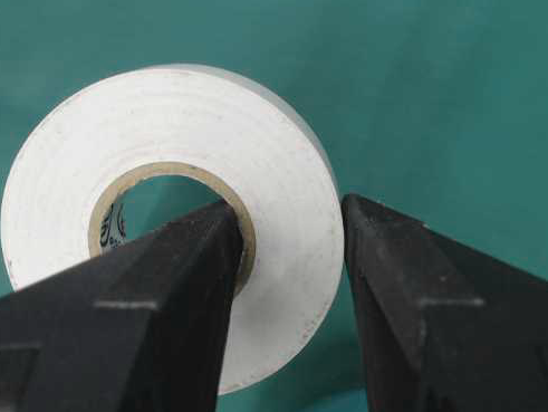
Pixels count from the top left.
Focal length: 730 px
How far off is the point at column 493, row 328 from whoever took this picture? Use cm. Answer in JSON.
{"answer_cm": 8.2}
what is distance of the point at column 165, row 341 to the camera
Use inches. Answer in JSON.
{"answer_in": 3.8}
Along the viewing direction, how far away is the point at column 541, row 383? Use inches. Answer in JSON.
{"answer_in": 3.0}
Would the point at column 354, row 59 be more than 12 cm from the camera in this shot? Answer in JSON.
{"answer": true}
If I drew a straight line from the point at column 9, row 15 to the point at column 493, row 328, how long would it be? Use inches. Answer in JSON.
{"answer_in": 7.3}
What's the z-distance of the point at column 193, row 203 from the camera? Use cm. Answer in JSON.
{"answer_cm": 21.9}
